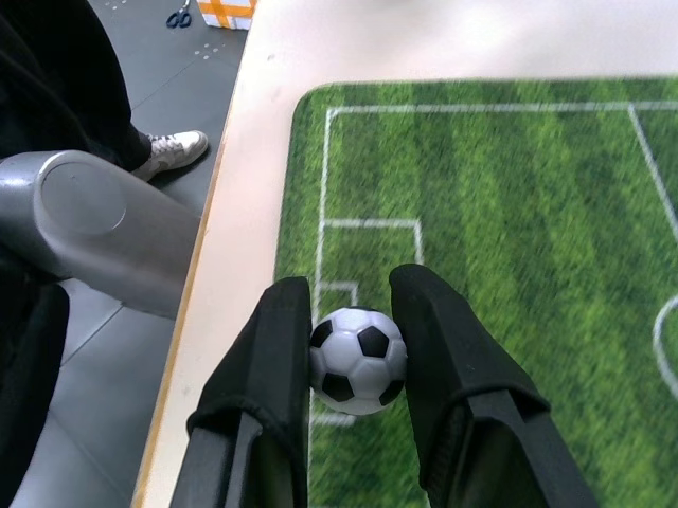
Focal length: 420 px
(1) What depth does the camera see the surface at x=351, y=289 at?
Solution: 131 millimeters
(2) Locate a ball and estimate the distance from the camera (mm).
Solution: x=357, y=359, 78 millimeters
